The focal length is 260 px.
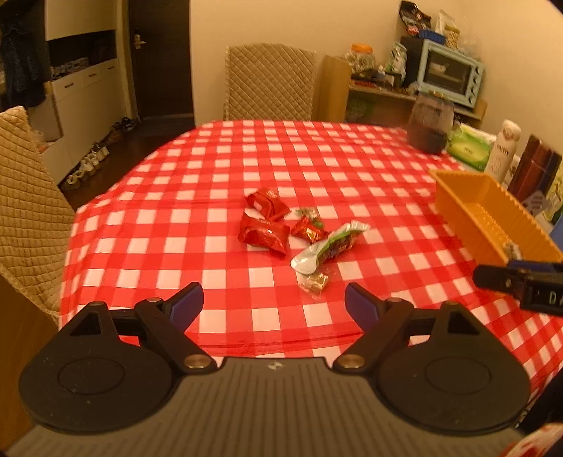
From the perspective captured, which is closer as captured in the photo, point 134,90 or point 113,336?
point 113,336

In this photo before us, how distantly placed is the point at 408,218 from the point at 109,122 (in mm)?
2926

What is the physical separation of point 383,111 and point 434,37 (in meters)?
0.610

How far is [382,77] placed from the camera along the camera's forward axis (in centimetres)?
107.5

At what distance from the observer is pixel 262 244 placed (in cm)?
32.6

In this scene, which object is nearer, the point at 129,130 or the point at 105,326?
the point at 105,326

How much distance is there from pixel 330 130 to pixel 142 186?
0.488 metres

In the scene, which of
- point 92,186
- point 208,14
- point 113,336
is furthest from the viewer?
point 92,186

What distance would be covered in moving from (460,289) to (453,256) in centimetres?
6.5

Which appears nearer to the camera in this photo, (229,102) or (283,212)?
(283,212)

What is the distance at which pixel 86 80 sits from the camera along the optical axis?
1675mm

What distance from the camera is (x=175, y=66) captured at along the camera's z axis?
244.2cm

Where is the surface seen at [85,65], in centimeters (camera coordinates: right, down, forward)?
(-187.0, -154.7, 173.3)

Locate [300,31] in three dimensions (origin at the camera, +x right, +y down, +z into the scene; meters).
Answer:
(0.138, -1.019, 1.125)

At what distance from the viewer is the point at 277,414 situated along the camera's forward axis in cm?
4.3

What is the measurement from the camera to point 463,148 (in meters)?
0.606

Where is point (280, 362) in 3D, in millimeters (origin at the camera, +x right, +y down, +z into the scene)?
(2, 36, 60)

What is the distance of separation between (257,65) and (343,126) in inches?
25.35

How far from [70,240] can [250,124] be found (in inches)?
20.15

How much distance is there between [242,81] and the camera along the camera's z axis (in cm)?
109.0

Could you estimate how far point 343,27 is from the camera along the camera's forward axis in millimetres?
1108

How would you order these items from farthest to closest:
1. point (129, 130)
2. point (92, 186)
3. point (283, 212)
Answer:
point (129, 130) > point (92, 186) > point (283, 212)

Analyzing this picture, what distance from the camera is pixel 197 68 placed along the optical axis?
122.9 cm
